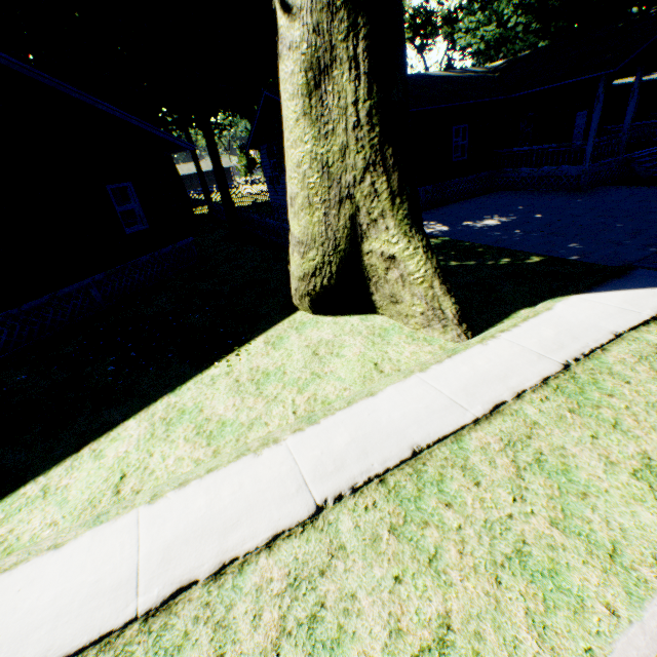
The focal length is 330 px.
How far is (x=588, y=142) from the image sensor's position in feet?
46.4

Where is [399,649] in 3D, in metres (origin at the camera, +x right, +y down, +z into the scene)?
(0.51, 2.31, 2.37)

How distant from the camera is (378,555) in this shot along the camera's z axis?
2.93 meters

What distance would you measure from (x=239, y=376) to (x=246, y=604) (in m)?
3.69

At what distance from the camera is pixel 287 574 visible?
291 cm

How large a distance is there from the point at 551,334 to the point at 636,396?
1.63 m

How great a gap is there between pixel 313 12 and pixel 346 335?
560 centimetres

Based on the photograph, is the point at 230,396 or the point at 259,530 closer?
the point at 259,530

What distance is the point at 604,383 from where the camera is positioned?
4.31 metres

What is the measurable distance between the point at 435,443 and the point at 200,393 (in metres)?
3.96

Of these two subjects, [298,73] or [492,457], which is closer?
[492,457]

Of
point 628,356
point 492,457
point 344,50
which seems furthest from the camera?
point 344,50

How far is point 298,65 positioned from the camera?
5957mm

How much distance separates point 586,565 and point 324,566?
2.13m

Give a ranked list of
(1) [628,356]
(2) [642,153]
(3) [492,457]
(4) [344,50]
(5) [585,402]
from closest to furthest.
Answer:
1. (3) [492,457]
2. (5) [585,402]
3. (1) [628,356]
4. (4) [344,50]
5. (2) [642,153]

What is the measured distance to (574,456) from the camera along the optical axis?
3471 mm

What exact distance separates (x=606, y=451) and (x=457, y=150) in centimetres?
2117

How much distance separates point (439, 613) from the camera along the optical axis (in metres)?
2.51

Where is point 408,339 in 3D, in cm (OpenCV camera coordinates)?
(151, 20, 623)

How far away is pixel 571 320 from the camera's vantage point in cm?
574

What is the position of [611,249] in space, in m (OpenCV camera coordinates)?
(7.30, -2.03, 8.48)

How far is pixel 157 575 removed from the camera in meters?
3.08

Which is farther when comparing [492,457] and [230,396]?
[230,396]
